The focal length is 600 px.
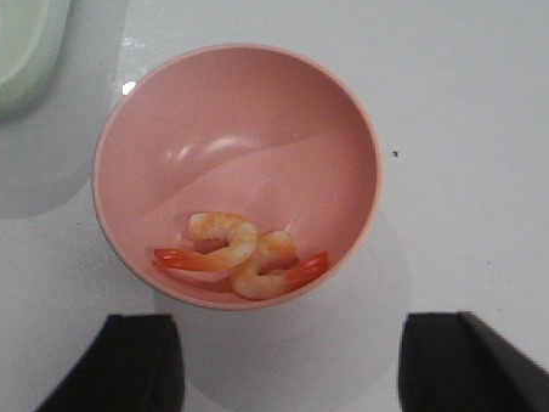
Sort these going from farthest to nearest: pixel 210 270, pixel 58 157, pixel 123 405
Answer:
pixel 58 157 → pixel 210 270 → pixel 123 405

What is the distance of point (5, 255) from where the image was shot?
0.33m

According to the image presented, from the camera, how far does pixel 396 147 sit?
1.150 feet

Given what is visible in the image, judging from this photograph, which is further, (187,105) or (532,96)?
(532,96)

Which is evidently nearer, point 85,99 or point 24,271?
point 24,271

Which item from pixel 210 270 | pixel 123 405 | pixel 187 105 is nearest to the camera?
pixel 123 405

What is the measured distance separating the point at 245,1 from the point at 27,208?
18.7cm

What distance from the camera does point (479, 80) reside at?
36.6 centimetres

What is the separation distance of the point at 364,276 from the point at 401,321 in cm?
3.0

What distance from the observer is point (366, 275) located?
0.32 meters

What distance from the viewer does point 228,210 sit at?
0.33m

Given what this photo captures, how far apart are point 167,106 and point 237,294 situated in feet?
0.34

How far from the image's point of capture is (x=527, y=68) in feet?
1.21

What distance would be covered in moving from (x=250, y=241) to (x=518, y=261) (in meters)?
0.15

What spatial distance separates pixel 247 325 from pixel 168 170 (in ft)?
0.31

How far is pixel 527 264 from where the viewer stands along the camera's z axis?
32.6 cm

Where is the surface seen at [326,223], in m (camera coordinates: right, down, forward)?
(0.027, 0.009, 0.311)

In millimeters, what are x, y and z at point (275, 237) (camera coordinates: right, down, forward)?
(0, 17, 314)

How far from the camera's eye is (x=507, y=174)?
345mm

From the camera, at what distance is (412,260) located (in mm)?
327

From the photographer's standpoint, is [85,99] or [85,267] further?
[85,99]

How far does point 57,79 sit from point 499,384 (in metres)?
0.34

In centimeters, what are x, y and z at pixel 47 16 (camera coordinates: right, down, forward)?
(-11.9, -10.0, 31.7)
